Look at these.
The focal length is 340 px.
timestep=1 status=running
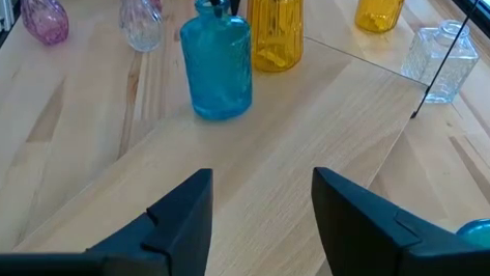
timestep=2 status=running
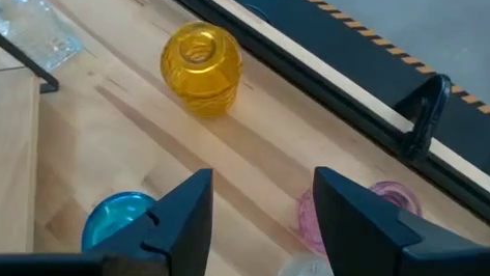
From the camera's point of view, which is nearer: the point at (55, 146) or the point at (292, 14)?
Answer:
point at (55, 146)
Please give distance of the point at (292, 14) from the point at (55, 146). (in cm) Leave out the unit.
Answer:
113.9
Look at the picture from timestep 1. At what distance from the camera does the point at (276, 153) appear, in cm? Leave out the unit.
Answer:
31.6
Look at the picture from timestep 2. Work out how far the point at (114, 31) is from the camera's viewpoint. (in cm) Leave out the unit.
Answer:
38.7
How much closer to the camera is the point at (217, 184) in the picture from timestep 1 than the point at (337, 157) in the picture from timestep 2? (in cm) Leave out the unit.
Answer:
5.4
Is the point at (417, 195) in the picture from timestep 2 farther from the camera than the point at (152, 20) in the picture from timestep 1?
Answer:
No
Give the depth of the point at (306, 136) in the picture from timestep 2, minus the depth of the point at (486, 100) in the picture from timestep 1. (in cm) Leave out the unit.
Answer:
-5.5
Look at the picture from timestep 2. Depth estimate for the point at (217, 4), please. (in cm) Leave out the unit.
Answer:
37.9
